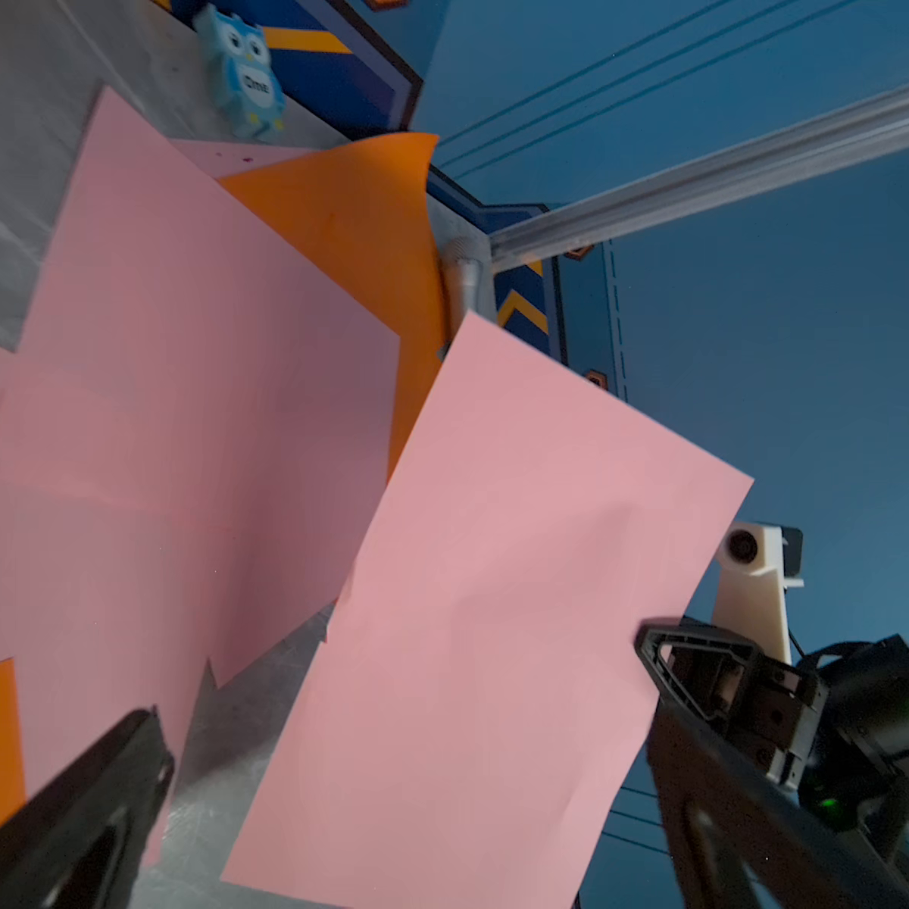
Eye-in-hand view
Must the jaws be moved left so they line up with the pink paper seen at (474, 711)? nope
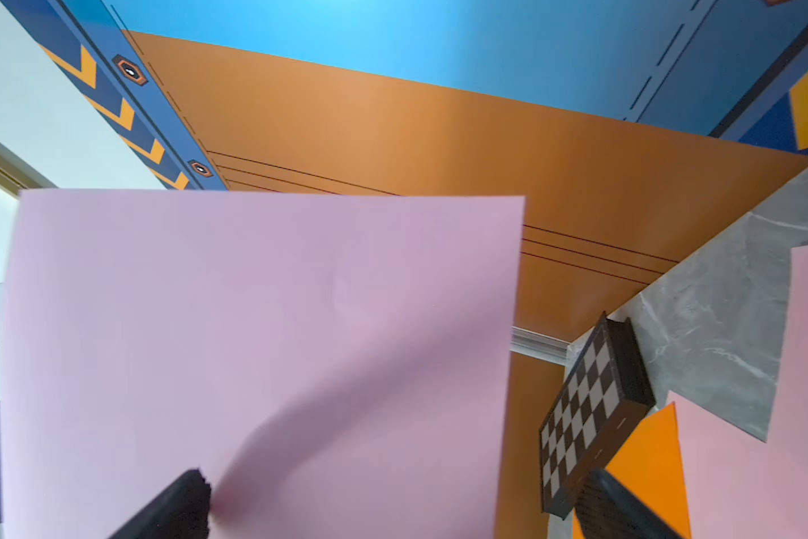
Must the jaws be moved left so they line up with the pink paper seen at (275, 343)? yep
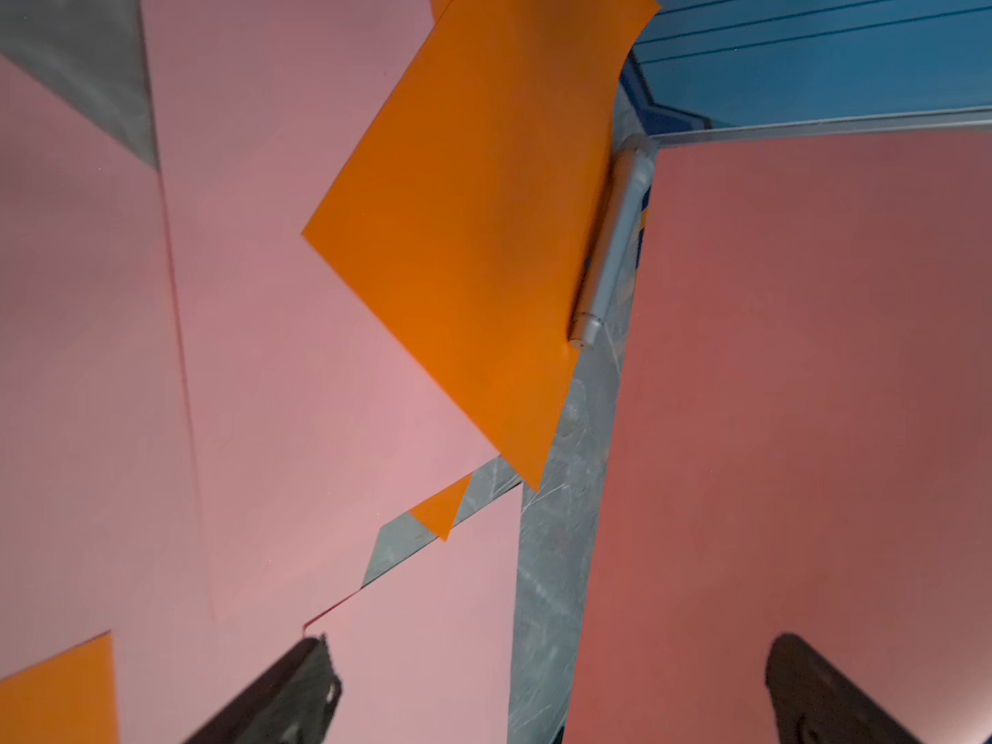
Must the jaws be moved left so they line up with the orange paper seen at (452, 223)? yep
